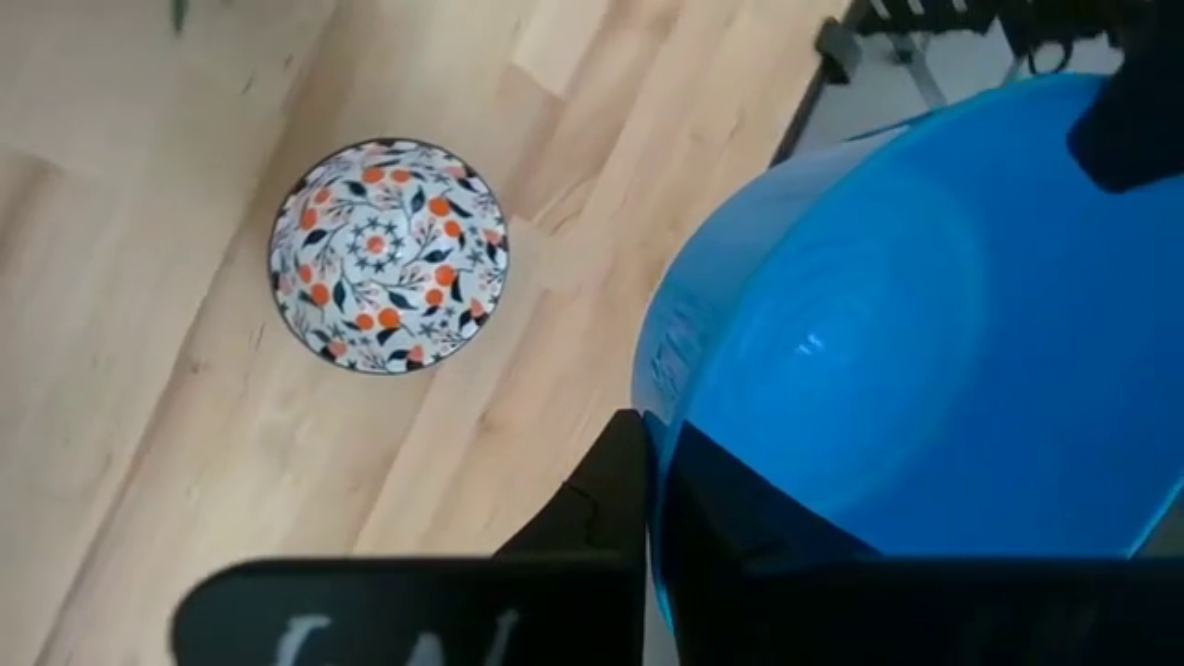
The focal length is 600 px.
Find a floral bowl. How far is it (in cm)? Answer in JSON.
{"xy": [387, 258], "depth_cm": 34.6}
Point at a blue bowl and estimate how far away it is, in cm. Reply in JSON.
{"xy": [927, 352], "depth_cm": 14.9}
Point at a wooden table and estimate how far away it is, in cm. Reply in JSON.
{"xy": [150, 111], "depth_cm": 27.3}
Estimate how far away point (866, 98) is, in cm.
55.7
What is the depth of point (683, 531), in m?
0.079
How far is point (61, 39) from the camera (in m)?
0.250
